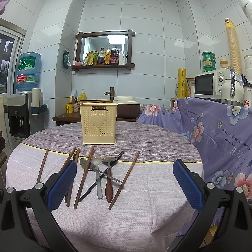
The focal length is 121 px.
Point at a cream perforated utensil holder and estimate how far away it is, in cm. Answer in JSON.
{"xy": [99, 123], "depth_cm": 44.4}
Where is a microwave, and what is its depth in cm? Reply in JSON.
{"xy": [209, 83], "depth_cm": 78.5}
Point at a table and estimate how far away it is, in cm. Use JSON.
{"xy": [144, 205], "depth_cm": 18.4}
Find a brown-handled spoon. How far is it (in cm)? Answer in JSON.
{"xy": [108, 182], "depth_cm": 23.5}
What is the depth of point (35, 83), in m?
0.904
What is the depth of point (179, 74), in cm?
118.9
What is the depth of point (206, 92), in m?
0.841
